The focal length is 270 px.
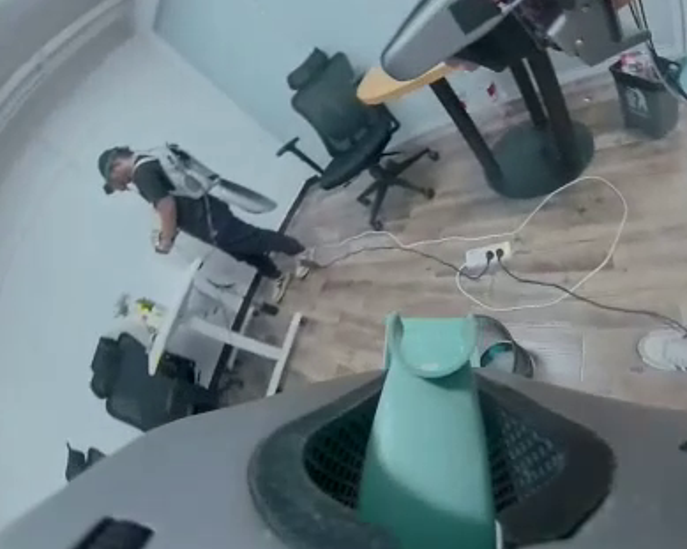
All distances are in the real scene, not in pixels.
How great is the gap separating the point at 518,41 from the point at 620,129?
128.7cm

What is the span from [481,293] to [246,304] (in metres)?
2.388

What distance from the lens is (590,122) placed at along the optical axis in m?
0.771

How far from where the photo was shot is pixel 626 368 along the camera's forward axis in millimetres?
465

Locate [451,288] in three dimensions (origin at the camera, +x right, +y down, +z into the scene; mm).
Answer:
(450, 68, 1067)

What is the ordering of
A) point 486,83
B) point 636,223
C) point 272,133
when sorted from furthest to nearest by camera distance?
1. point 272,133
2. point 486,83
3. point 636,223

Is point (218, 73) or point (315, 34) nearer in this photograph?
point (315, 34)

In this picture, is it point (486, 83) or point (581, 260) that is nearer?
point (581, 260)

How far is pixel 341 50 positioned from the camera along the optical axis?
1.477m

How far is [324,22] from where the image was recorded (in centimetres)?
133.2

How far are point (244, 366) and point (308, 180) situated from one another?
6.657 ft

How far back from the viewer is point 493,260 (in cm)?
91.5

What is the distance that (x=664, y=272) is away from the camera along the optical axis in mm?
429

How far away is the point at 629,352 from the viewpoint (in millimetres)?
469

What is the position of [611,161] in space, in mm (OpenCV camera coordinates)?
(1057, -446, 653)

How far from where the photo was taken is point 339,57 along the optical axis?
4.813 ft

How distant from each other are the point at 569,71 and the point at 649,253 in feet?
4.168

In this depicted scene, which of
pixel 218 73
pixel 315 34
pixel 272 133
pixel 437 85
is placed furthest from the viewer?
pixel 272 133

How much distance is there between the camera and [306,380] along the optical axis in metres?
1.556

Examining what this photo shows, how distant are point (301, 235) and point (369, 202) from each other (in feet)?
3.060

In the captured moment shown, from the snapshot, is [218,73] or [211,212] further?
[218,73]

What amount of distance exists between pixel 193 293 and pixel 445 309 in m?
2.280

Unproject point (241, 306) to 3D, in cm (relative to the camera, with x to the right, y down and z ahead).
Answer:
(-102.7, 32.3, 275.4)
